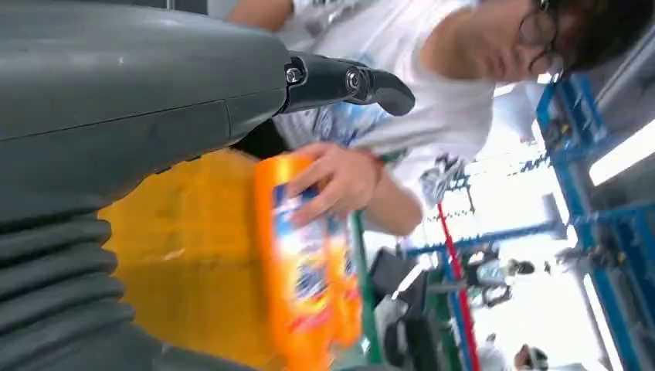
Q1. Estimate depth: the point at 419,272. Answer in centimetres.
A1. About 102.5 cm

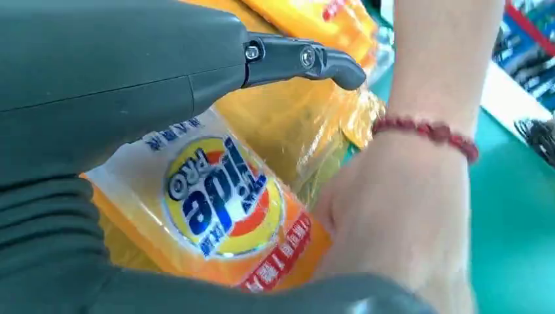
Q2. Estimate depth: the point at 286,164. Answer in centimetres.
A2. About 23.5 cm

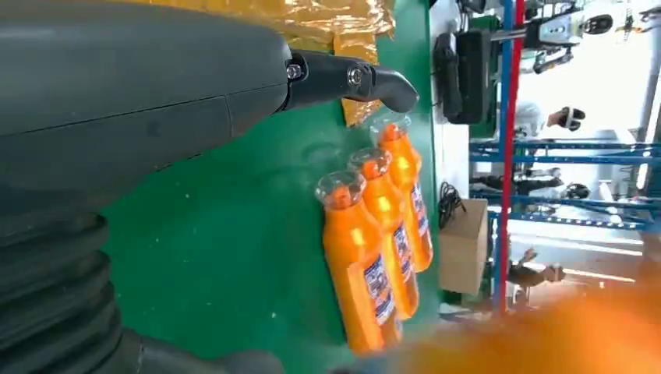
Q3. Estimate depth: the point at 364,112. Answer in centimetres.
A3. About 53.1 cm

